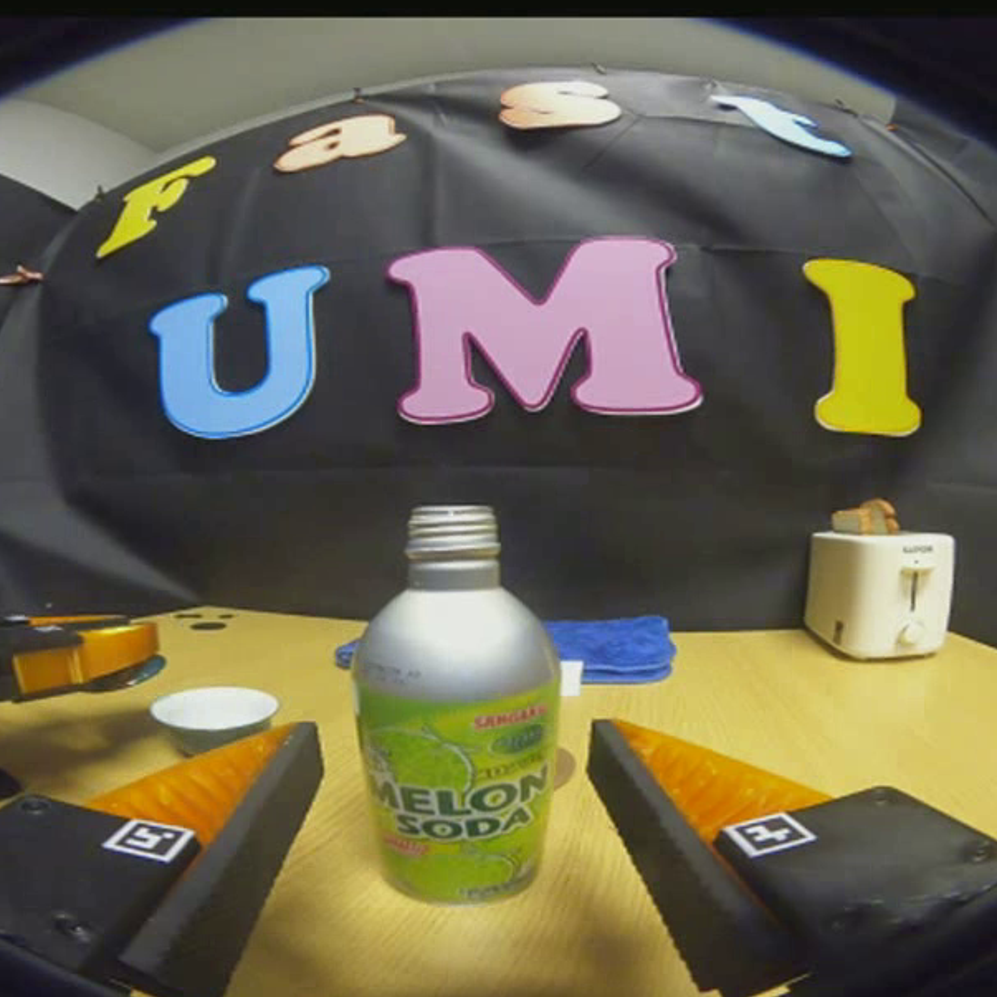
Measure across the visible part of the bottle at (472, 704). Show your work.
True span: about 5.7 cm
Edges: (356, 711), (561, 699)
Span in pixels = sqrt((561 - 356)^2 + (711 - 699)^2) = 205 px
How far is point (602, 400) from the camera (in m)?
0.55
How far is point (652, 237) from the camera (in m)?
0.50
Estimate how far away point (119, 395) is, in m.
0.66
